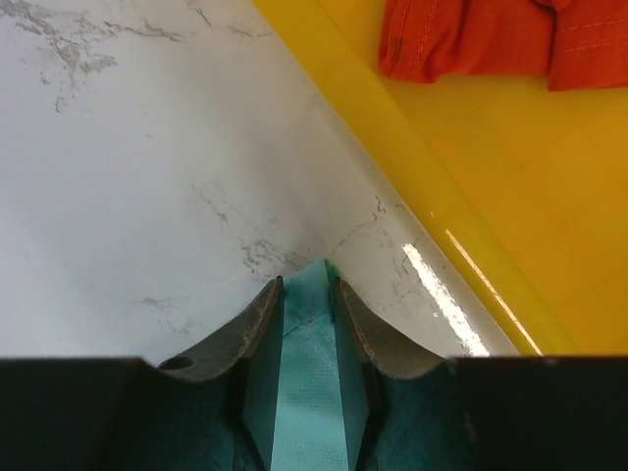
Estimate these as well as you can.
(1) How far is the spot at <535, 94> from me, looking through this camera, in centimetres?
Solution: Approx. 13.9 cm.
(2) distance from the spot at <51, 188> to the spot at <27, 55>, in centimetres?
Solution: Approx. 5.5 cm.
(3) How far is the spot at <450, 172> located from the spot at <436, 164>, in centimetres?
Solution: Approx. 0.9 cm.
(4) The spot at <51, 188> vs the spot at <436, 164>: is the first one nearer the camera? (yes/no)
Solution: No.
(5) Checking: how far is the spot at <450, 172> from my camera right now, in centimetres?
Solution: Approx. 14.5 cm.
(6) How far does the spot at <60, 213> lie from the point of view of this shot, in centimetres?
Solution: Approx. 16.5 cm.
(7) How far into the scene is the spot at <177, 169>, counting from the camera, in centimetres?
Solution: Approx. 15.8 cm.
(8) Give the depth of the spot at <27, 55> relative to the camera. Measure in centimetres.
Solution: Approx. 15.8 cm.
